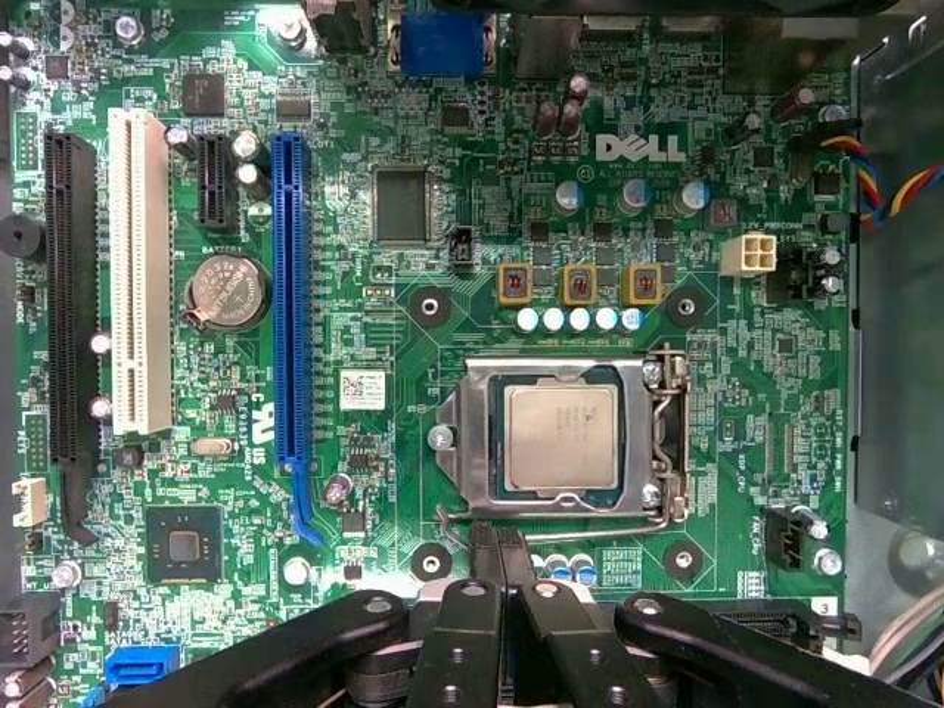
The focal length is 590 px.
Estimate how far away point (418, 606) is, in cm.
11.1
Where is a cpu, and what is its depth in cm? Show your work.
Position in the image: (561, 434)
Endpoints: (505, 436), (617, 436)
Size in pixels = 617 − 505 = 112 px
Actual size ≈ 3.2 cm
Depth = focal length × actual size ÷ size in pixels = 590 × 3.2 ÷ 112 = 16.9 cm
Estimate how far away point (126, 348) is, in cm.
15.4
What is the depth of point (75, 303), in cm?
15.9
